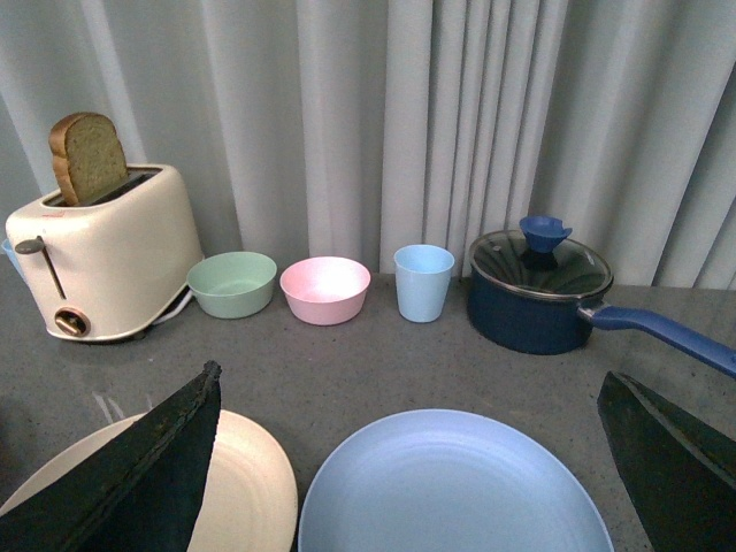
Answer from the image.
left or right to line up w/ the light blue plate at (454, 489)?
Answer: Easy: right.
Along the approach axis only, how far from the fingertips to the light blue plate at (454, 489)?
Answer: Roughly 7 in.
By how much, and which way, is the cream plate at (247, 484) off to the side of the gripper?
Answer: Close to 4 in to the left.
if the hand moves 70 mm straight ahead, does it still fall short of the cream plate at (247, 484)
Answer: Yes.
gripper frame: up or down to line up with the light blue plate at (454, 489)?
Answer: Go down.
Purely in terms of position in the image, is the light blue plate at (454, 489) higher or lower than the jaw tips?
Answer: The light blue plate at (454, 489) is lower in the image.
